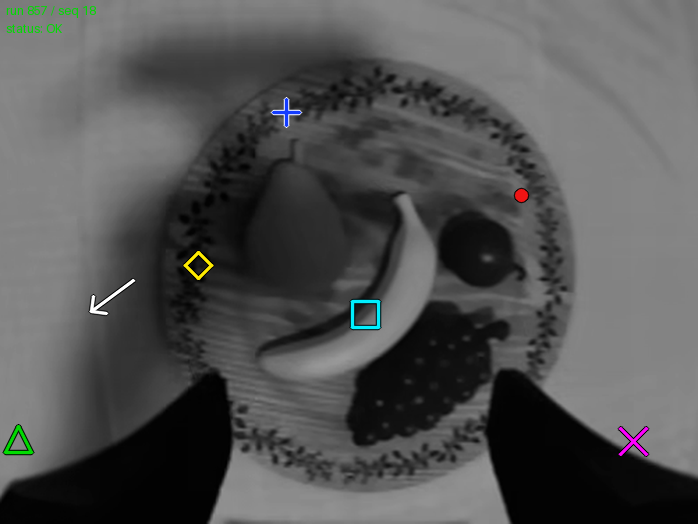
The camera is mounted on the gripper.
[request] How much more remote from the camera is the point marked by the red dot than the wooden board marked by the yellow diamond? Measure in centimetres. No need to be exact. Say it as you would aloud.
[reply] six centimetres
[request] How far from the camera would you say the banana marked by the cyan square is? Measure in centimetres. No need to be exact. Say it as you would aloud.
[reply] thirty-four centimetres
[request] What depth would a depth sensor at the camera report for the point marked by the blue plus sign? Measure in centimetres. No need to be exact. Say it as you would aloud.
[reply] thirty-four centimetres
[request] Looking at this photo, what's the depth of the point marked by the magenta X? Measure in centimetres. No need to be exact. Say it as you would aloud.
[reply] forty-six centimetres
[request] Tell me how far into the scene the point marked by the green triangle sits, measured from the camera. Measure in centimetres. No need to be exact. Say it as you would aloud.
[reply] thirty-two centimetres
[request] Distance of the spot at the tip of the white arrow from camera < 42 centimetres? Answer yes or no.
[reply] yes
